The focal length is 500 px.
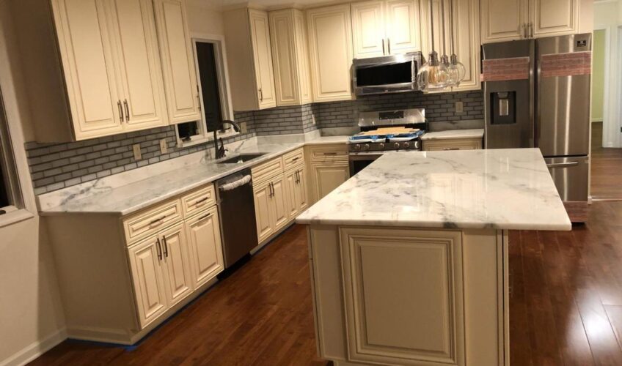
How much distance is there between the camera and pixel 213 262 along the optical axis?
3748 millimetres

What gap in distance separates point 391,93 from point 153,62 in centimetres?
270

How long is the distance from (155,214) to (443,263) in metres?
1.81

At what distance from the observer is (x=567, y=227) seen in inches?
72.0

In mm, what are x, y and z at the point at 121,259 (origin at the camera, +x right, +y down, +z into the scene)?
(-1101, 445, 2912)

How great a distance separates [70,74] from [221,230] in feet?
5.07

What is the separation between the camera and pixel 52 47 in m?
2.81

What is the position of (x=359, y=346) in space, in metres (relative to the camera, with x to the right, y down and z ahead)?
(0.23, 0.78, 2.38)

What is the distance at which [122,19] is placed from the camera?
10.7 ft

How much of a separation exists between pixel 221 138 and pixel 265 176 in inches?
24.6

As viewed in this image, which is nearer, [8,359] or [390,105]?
[8,359]

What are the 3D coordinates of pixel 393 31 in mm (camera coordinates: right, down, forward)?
(853, -1565, 5184)

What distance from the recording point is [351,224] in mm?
2172

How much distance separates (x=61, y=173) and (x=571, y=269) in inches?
140

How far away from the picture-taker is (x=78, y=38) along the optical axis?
9.61 feet

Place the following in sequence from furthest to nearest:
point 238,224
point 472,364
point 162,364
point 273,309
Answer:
point 238,224
point 273,309
point 162,364
point 472,364

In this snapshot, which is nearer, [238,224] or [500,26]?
[238,224]

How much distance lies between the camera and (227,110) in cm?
512

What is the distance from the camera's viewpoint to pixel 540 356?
8.38 ft

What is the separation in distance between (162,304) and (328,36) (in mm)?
3419

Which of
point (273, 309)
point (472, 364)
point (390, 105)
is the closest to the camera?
point (472, 364)

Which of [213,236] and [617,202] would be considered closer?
[213,236]

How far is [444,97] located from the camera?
5.45 metres
